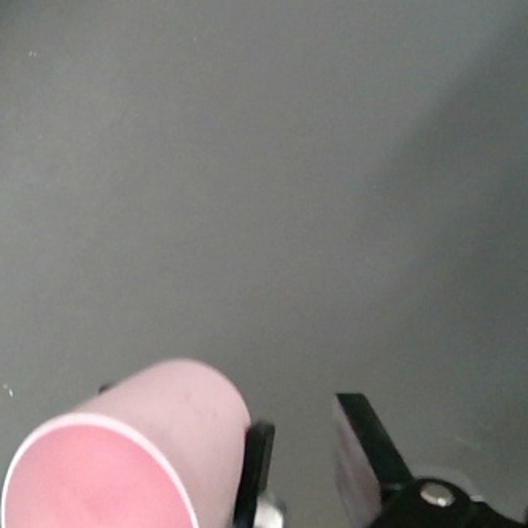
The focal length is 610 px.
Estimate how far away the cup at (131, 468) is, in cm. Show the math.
Real size ~ 7.9 cm
Endpoints: (10, 468), (241, 468)
Apparent size = 241 - 10 = 231 px
Distance = focal length * real size / apparent size = 610 * 7.9 / 231 = 20.9 cm
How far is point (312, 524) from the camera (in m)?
0.708
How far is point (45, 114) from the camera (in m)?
0.614
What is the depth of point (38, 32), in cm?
58.9
